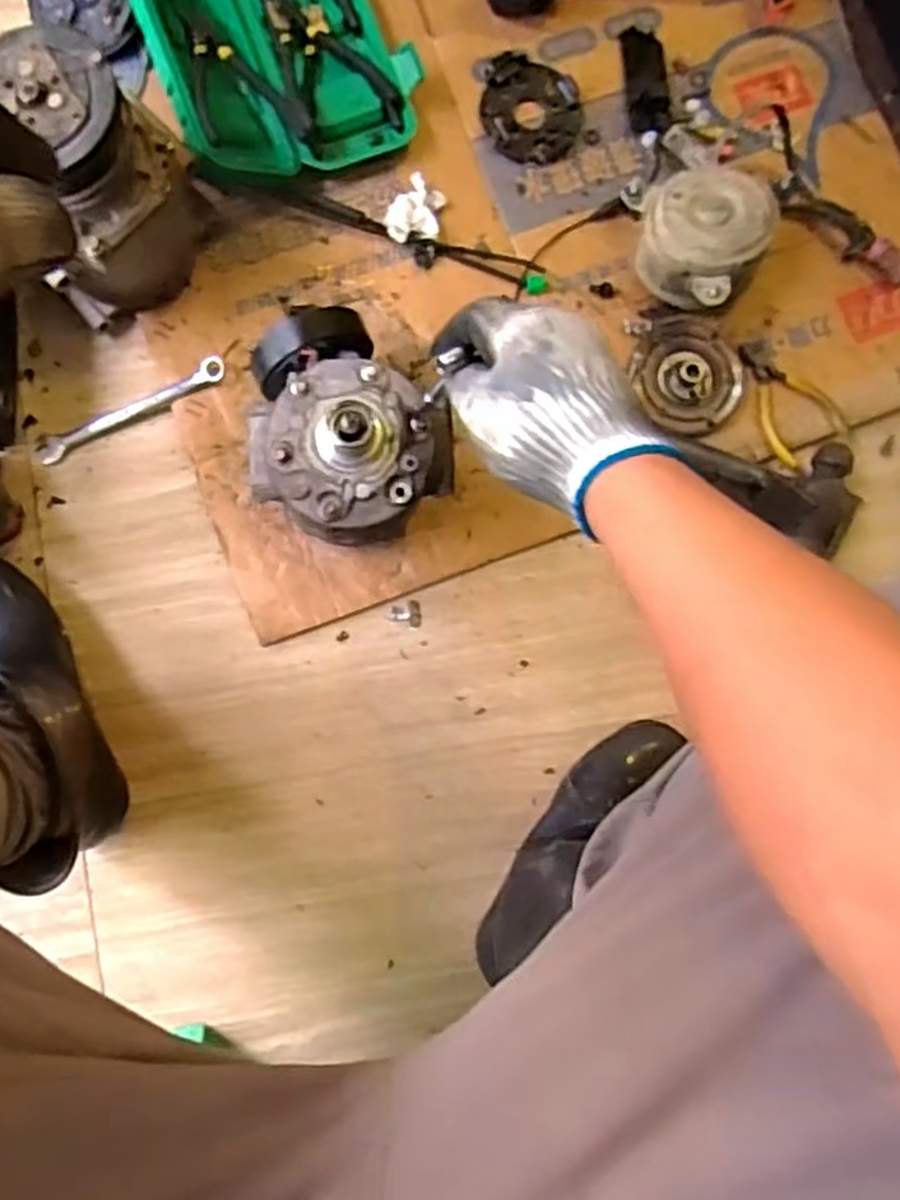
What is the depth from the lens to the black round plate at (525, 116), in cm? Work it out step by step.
Edges: (520, 52), (520, 165)
Actual size across the line of sight ≈ 10.1 cm
Apparent size = 165 − 52 = 113 px
Focal length ≈ 830 px
Depth = focal length × actual size ÷ apparent size = 830 × 10.1 ÷ 113 = 74.2 cm
